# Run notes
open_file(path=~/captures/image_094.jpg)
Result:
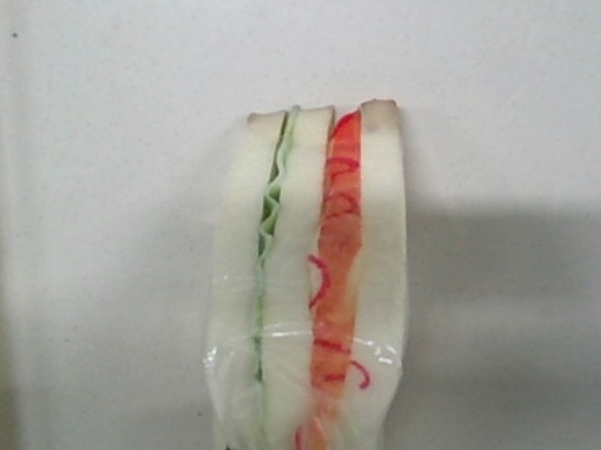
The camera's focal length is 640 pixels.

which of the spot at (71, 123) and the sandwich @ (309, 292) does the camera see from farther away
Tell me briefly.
Probably the spot at (71, 123).
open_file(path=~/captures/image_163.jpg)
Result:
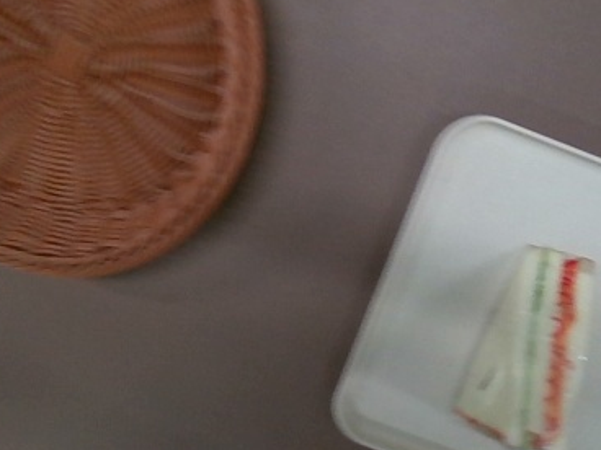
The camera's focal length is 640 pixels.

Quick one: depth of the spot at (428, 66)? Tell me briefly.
Roughly 43.4 cm from the viewpoint.
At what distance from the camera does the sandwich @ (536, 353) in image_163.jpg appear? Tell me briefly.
Estimated at 42.0 cm.
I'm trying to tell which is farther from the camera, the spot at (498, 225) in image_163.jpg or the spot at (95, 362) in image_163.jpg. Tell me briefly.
The spot at (95, 362) in image_163.jpg is more distant.
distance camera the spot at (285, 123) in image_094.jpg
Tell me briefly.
19.5 cm or so.
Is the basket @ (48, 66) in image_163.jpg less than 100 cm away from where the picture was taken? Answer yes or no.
Yes
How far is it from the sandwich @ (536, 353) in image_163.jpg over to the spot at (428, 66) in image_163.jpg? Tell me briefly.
That's roughly 21.0 cm.
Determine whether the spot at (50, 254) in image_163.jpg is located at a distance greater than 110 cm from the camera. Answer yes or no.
No
